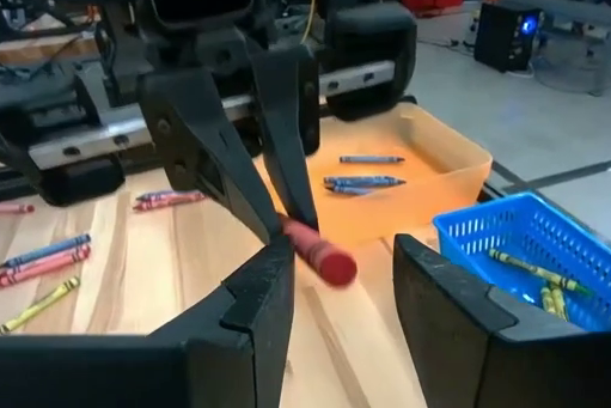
Which object has the larger distance to the gripper's fingertips, the yellow bin near (448, 150) or the blue bin near (512, 224)?

the yellow bin

The red wax crayon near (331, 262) is the goal; which way does the blue bin near (512, 224) move relative to the camera: farther or closer?

closer

Horizontal position check: is the yellow bin near (448, 150) right or left of the red wax crayon in the image?

right

When the red wax crayon is moved to the yellow bin near (448, 150), is the motion up or down in the image?

up

